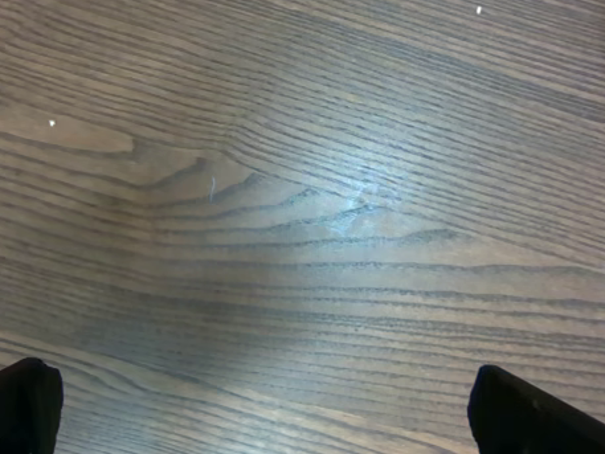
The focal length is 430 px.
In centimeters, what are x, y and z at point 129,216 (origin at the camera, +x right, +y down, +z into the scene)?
(-9.5, -0.6, 22.7)

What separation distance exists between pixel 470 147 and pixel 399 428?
0.548ft

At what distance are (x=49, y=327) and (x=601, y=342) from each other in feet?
1.05

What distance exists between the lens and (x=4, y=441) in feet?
0.24

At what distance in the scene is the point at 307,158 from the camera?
0.783 feet

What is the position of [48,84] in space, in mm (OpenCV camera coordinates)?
(-136, -76, 217)

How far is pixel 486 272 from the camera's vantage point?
257 mm

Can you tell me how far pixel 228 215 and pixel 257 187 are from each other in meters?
0.02

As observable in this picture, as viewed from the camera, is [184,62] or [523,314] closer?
[184,62]

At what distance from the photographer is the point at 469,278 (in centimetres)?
25.6

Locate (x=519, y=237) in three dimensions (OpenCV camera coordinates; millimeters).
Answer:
(123, 6, 258)

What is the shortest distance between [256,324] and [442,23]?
19.6 cm

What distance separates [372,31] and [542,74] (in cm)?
9.9

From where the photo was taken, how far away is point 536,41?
0.828ft

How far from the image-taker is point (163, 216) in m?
0.23

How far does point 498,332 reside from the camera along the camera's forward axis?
0.26 m

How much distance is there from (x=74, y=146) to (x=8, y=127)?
3.6 cm

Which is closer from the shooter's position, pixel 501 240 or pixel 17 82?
pixel 17 82

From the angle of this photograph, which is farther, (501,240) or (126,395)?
(501,240)

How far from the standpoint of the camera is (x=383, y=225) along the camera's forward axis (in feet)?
0.81

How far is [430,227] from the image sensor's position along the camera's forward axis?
25.1 centimetres
